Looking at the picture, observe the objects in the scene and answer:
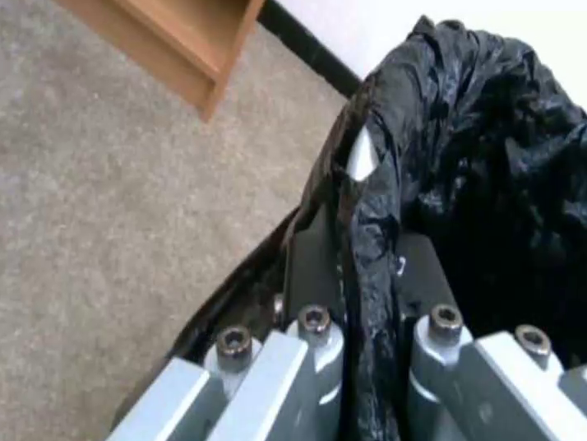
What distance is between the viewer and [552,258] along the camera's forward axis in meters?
0.18

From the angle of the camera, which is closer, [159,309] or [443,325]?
[443,325]

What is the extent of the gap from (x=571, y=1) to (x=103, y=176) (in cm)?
88.3

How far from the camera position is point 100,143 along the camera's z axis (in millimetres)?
490

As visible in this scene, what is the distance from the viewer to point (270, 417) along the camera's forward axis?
0.217 feet

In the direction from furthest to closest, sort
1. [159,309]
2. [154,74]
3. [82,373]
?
[154,74] → [159,309] → [82,373]

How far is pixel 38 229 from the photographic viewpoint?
0.40m

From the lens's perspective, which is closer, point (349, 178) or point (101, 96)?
point (349, 178)

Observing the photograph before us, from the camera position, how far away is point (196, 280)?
0.47 meters

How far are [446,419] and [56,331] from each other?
377 millimetres

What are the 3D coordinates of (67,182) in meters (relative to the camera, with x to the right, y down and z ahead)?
(-0.240, -0.031, 0.443)

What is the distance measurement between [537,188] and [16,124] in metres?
0.49

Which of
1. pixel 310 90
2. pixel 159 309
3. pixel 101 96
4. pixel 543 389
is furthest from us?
pixel 310 90

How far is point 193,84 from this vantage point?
1.960ft

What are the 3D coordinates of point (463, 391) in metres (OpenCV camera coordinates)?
(0.034, 0.025, 0.077)

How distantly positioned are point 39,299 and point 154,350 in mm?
106

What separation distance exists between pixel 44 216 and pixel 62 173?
0.156ft

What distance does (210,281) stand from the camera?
484mm

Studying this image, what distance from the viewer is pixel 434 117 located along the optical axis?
15.8 cm

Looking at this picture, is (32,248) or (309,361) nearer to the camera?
(309,361)

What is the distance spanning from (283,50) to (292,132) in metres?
0.20

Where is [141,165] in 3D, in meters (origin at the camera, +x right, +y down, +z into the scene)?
(-0.185, -0.051, 0.508)

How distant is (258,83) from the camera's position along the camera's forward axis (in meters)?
0.75
